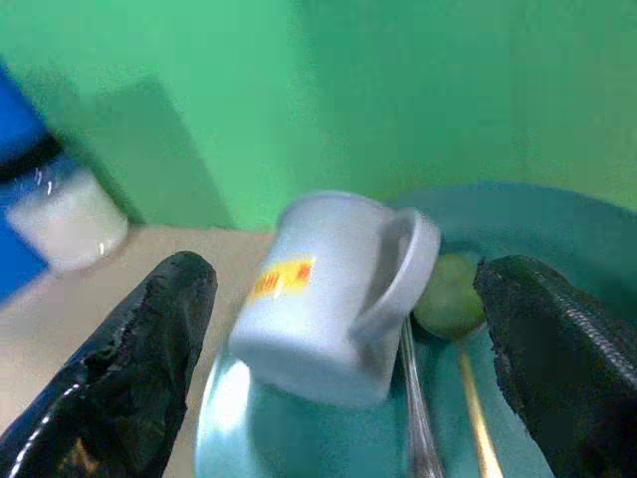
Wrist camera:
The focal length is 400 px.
1. Estimate the distance between the camera and the spot at pixel (352, 291).
6.8 in
2. From where this photo was taken, how far away is the spot at pixel (393, 356)?
6.8 in
3. the spot at pixel (314, 53) vs the spot at pixel (122, 321), which is further away
the spot at pixel (314, 53)
